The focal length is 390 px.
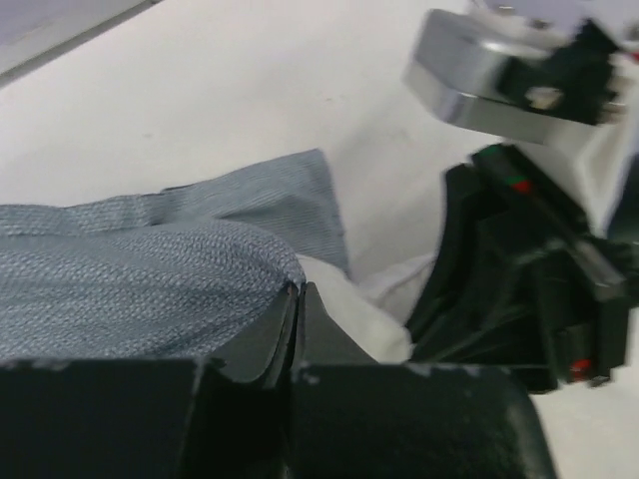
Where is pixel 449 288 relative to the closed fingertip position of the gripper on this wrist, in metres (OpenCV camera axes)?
(0.066, 0.004, 0.031)

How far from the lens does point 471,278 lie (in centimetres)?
15.7

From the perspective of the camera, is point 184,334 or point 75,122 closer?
point 184,334

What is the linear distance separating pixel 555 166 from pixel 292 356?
0.357ft

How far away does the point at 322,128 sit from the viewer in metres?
0.386

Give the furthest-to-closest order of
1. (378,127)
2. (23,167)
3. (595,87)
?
1. (378,127)
2. (23,167)
3. (595,87)

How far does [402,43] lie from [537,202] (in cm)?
38.2

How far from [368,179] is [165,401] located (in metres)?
0.376

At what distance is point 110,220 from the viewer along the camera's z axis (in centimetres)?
26.9

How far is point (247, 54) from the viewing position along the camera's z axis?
0.372 meters

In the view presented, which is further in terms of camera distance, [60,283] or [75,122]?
[75,122]

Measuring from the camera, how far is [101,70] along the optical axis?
1.053ft

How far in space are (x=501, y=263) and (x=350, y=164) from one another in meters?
0.272

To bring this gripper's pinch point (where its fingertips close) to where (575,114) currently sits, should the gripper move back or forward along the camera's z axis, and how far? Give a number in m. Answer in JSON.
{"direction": "back", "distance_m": 0.048}

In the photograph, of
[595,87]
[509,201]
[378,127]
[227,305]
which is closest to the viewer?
[595,87]

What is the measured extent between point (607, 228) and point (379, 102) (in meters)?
0.330

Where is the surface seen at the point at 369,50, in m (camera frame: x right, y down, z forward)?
(0.058, -0.212, 0.428)

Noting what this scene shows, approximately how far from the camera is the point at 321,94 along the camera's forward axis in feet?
1.291

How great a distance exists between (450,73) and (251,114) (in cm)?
28.3

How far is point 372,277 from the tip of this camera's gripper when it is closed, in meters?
0.221

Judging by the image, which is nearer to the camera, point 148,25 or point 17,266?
point 17,266

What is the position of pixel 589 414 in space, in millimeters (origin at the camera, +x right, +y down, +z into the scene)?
(308, 193, 440)

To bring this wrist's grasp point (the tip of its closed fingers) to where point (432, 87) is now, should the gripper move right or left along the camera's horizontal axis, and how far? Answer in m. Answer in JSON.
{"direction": "right", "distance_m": 0.039}

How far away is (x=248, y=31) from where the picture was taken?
37.7 cm

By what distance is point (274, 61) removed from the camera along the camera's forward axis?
0.381 m

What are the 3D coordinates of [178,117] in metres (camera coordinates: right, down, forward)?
(-0.120, -0.109, 0.336)

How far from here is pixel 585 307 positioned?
0.473 feet
